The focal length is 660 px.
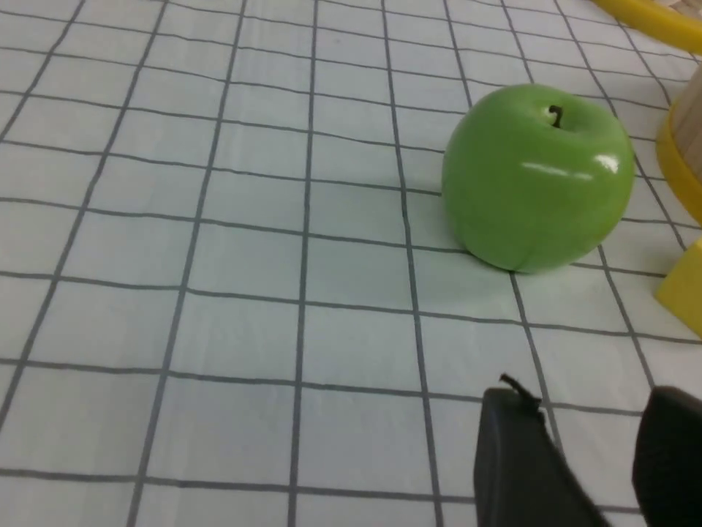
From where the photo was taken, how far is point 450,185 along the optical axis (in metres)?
0.291

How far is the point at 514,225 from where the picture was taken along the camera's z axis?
27.6 cm

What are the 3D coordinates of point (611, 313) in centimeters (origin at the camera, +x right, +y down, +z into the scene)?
(11.5, 2.2, 29.7)

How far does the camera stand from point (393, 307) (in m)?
0.276

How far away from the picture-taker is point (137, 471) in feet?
0.678

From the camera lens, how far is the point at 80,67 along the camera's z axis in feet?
1.186

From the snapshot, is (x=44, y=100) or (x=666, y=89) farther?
(x=666, y=89)

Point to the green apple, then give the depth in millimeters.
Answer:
(537, 176), 263 millimeters

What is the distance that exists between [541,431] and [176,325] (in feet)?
0.586

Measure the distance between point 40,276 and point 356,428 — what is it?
0.136m

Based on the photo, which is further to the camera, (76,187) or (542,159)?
(76,187)

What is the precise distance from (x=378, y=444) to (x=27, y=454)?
0.372ft

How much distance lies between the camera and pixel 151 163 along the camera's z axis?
0.314 metres

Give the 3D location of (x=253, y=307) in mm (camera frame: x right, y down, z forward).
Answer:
(-39, 18, 262)

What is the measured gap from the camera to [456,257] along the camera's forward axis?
30.5 cm

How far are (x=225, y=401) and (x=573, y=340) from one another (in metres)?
0.148

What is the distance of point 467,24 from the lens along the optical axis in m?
0.486

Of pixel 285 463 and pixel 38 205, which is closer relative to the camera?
pixel 285 463
